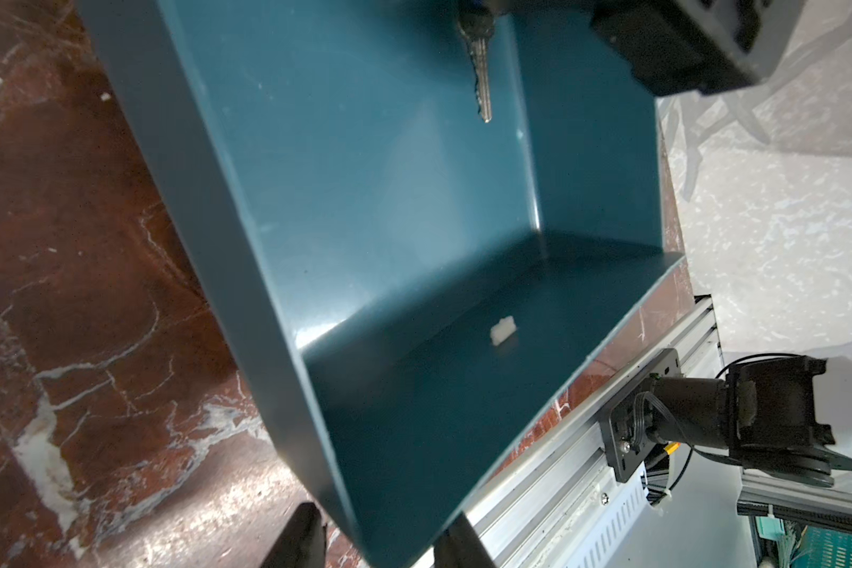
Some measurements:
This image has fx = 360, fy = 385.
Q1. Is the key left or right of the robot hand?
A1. Right.

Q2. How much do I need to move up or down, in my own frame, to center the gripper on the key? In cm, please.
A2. Up: 12.2cm.

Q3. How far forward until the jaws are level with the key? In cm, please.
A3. 13.7cm.

